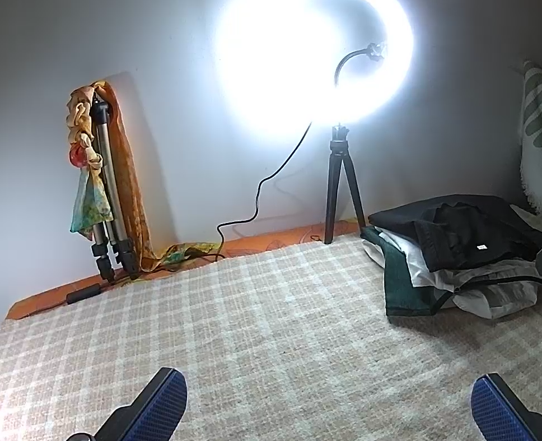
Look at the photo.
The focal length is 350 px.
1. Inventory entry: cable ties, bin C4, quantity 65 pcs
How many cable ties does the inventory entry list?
The entry lists 65 pcs of cable ties.
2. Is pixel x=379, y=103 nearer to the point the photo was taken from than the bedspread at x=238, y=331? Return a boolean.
false
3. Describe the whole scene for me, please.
A checked, light-coloured cloth covers a flat surface set against a pale wall. A lit ring light on a black tripod stands near the wall, with a folded tripod draped in a colourful scarf on the left and a pile of dark, white and green clothes on the right. Two blue, ridged gripper fingers poke in at the bottom edge.
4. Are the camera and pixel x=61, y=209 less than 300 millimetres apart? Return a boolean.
false
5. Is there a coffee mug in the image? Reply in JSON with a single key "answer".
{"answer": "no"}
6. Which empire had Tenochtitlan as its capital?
The Aztec Empire
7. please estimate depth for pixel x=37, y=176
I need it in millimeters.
529 millimetres
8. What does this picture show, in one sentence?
A gripper's view of a checked cloth surface with a glowing ring light, a scarf-draped tripod and a stack of folded clothes by the wall.
